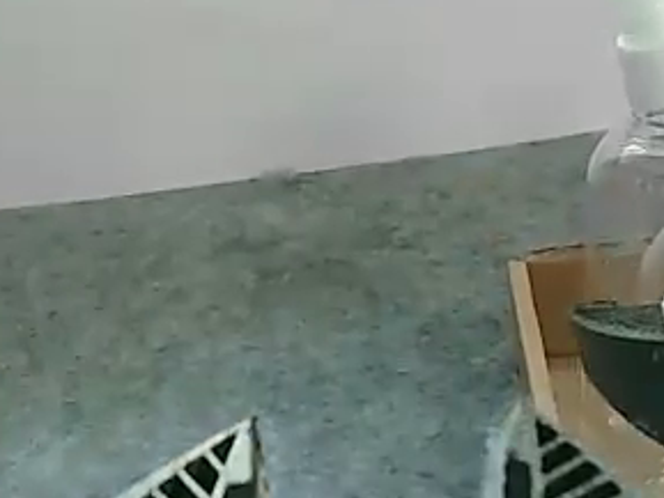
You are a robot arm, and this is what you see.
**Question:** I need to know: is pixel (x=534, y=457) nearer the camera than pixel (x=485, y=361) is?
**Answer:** Yes

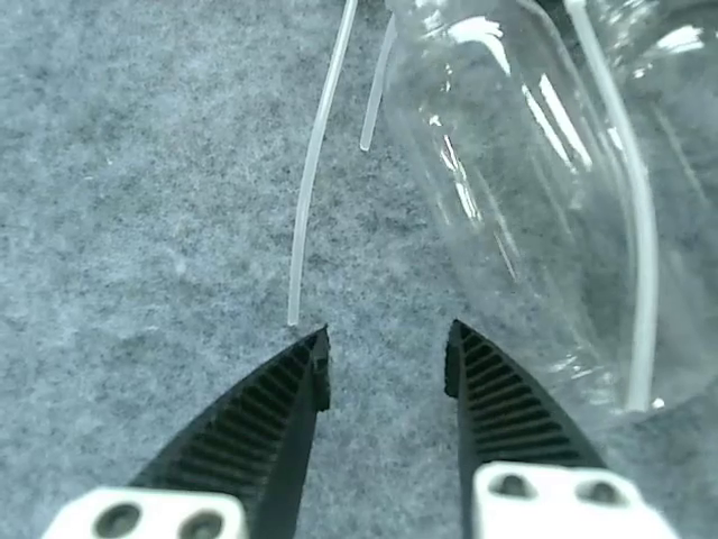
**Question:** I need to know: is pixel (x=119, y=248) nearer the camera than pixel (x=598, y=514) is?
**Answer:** No

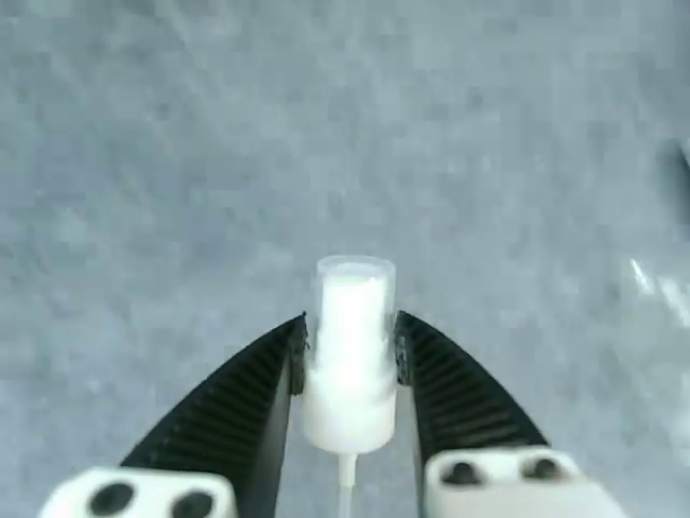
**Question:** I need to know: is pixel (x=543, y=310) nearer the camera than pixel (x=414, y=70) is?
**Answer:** No

